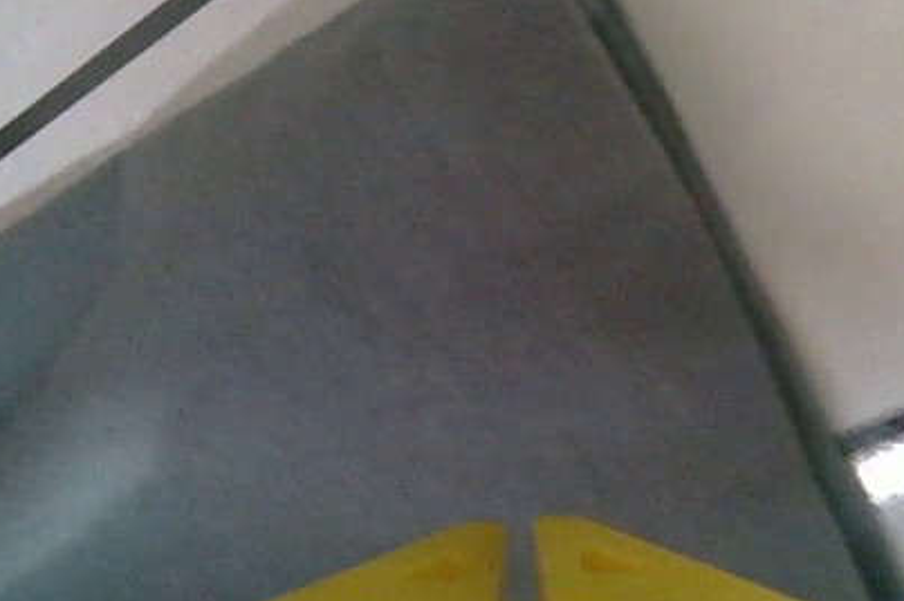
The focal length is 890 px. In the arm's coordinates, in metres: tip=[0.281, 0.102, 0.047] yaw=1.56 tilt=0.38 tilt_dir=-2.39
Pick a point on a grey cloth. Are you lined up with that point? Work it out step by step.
Grey cloth: at (400, 294)
Spot straight below the gripper: (581, 437)
Error right in the picture ≈ -0.026 m
Error up in the picture ≈ 0.020 m
Picture right, in the arm's axes = (cos(yaw), sin(yaw)) = (cos(1.56), sin(1.56)) = (0.011, 1.000)
Picture up, in the arm's axes = (-sin(yaw), cos(yaw)) = (-1.000, 0.011)
Move = error right · picture right + error up · picture up = -0.026 · (0.011, 1.000) + 0.020 · (-1.000, 0.011) = (-0.020, -0.026) m
New position = tip + move = (0.281, 0.102) + (-0.020, -0.026) = (0.261, 0.076) m
Length of the move = √((-0.020)² + (-0.026)²) = 0.033 m
Lined up (within 0.02 m)? 0.033 ≥ 0.02, so no
